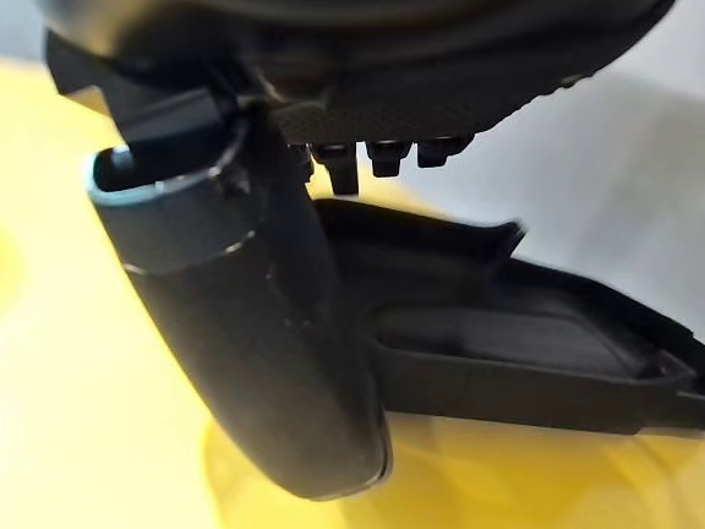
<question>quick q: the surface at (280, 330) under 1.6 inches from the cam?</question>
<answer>No.</answer>
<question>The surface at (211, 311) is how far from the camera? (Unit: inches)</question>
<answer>It's 2.4 inches away.</answer>
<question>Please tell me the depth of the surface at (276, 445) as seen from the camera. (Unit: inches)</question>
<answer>It's 3.2 inches away.</answer>
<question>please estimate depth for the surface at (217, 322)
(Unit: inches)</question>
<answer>I'd estimate 2.5 inches.</answer>
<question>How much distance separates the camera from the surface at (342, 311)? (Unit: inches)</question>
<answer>Roughly 3.0 inches.</answer>
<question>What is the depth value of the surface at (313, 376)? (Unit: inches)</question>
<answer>I'd estimate 2.9 inches.</answer>
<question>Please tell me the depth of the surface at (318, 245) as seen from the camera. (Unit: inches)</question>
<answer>2.8 inches or so.</answer>
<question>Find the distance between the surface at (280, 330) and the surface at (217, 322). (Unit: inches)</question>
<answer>Roughly 0.4 inches.</answer>
